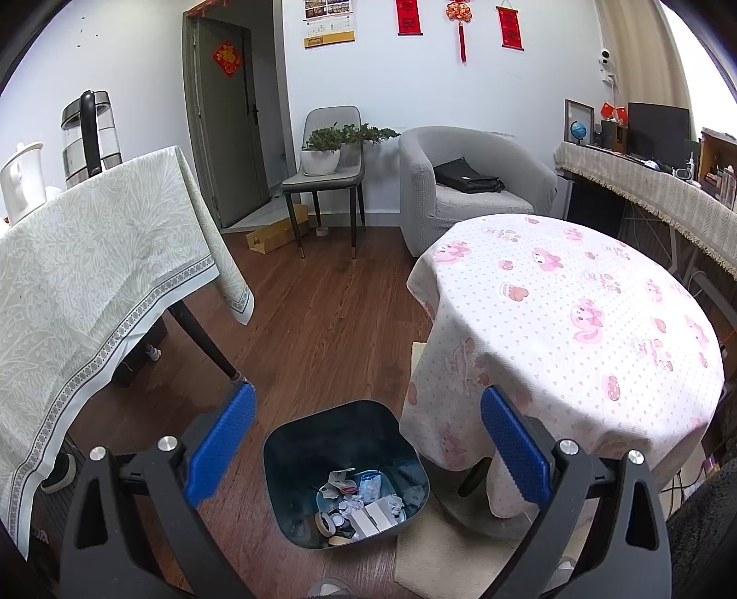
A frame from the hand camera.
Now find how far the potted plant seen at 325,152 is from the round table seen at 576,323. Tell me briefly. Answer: Looks like 139 cm.
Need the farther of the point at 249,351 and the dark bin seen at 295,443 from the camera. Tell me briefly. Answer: The point at 249,351, I'd say.
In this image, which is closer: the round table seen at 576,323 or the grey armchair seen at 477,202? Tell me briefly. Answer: I'd say the round table.
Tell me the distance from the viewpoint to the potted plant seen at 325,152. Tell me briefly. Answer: 129 cm from the camera.
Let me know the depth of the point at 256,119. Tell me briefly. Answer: About 224 cm from the camera.
